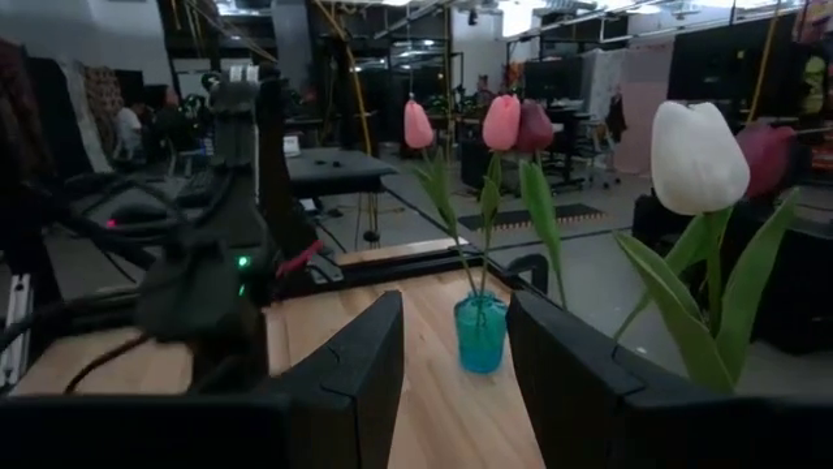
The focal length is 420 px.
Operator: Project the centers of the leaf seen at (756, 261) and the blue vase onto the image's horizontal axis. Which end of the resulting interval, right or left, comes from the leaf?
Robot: right
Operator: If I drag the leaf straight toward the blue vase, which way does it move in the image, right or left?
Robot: left
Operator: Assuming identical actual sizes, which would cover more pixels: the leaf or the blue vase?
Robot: the leaf
